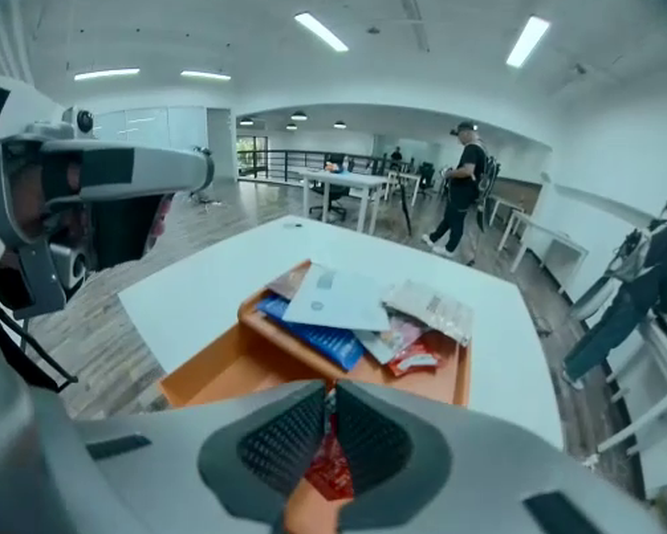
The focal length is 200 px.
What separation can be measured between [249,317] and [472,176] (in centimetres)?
229.6

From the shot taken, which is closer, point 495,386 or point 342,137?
point 495,386

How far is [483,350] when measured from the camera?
26.8 centimetres

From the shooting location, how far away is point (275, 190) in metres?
4.531

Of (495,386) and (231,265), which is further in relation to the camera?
(231,265)

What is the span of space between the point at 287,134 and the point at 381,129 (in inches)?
97.52

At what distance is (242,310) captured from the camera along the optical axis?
0.202 metres

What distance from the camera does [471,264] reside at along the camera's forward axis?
2.217 meters

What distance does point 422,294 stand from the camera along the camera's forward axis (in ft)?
0.734

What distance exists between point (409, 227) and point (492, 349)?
2.708 metres

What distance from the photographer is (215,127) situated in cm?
430.8

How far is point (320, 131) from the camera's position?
186.13 inches

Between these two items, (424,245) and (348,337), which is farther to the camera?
(424,245)

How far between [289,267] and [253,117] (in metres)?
6.299

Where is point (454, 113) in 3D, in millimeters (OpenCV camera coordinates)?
(2142, -2796, 2814)

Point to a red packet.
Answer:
[329, 467]

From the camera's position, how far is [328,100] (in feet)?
11.932

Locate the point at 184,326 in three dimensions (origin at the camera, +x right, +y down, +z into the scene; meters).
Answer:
(-0.227, 0.088, 0.256)
